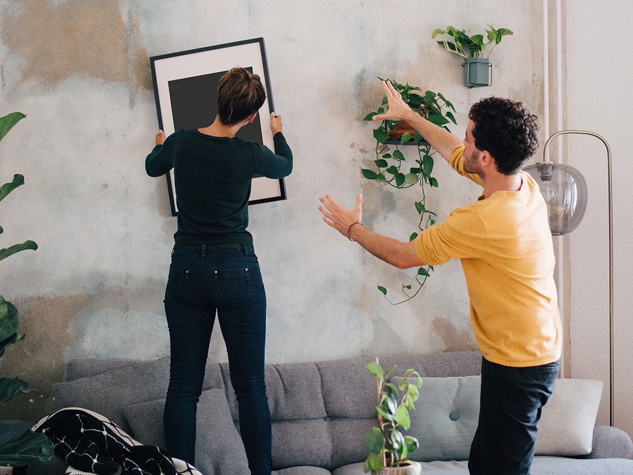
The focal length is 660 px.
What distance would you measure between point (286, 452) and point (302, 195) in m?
1.21

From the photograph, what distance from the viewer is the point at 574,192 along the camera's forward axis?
2.93 meters

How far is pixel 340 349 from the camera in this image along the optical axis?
3285 mm

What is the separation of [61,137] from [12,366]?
1.04 m

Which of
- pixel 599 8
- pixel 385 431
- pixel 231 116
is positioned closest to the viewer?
pixel 385 431

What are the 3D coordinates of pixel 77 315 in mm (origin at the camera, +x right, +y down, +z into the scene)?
(-1071, 350, 3035)

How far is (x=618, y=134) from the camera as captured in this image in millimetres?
3317

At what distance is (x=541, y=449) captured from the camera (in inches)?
109

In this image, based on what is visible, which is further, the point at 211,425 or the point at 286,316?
the point at 286,316

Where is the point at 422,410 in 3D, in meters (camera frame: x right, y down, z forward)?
(0.47, 0.76, 2.89)

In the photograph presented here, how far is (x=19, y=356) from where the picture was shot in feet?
9.83

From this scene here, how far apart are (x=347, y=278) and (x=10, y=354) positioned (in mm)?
1570

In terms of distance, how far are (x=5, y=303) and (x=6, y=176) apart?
1.04 m

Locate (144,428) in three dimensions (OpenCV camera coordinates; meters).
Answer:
(-0.64, 0.72, 2.53)

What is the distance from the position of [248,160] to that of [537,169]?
52.8 inches

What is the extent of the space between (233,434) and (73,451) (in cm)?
62

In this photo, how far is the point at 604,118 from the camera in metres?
3.39

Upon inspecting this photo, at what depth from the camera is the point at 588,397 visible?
2.90 m

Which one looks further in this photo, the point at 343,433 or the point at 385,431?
the point at 343,433

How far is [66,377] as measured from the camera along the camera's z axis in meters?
2.80

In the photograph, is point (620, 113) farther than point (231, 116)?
Yes

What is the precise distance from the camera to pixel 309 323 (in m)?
3.25

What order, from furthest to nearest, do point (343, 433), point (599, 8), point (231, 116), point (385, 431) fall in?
point (599, 8) > point (343, 433) > point (231, 116) > point (385, 431)
